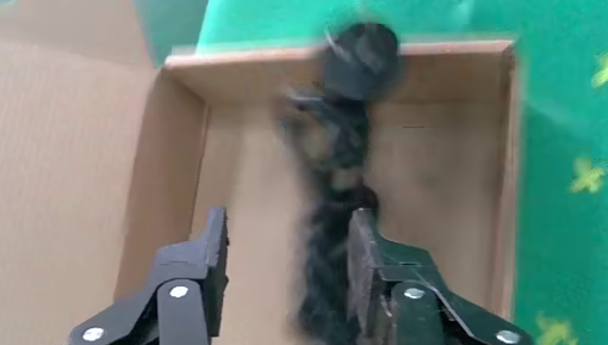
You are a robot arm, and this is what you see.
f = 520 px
Find the distance between the spot at column 328, row 139 and the camera. -> about 232 millimetres
How far from the camera would you say the spot at column 475, row 59 is? -> about 223 millimetres
Find the depth of the spot at column 534, row 78. -> about 257 millimetres
Work out how far the spot at column 589, row 319 is from the camera's viewpoint. -> about 220 millimetres
The spot at column 62, row 326 — depth? -> about 225 millimetres
Could you tell me how far apart the spot at column 589, row 319 and the spot at column 483, row 114 really are? -> about 99 millimetres
